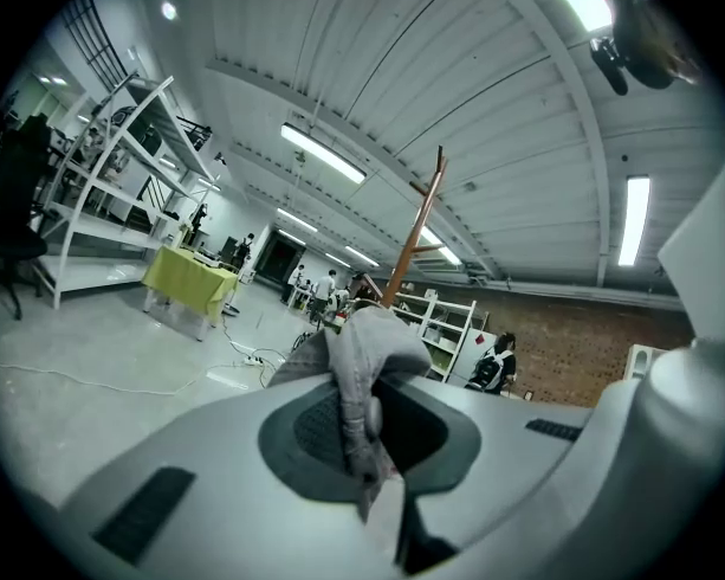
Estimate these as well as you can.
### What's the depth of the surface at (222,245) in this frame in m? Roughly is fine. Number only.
4.0

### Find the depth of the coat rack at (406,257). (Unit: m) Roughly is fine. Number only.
0.5

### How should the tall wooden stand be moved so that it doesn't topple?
Hold it firmly by its main pole and keep it upright while moving it slowly.

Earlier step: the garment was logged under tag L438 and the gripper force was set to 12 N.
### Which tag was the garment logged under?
The garment was logged under tag L438.

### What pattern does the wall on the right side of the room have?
It has a brick pattern.

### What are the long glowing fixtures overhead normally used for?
They are used to light up the room.

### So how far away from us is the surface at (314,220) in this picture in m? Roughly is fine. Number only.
4.4

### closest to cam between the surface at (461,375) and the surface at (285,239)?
surface at (461,375)

